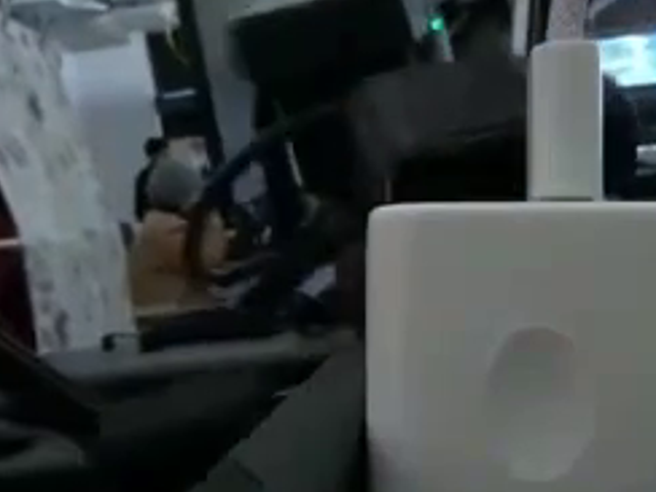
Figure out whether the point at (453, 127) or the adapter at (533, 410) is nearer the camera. The adapter at (533, 410)
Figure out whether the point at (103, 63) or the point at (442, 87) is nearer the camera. The point at (442, 87)
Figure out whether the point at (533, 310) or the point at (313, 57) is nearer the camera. The point at (533, 310)
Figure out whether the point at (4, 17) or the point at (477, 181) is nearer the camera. The point at (477, 181)
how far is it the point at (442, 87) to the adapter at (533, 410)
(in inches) 5.3 in
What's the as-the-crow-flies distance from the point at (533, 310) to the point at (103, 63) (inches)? 173.9 in
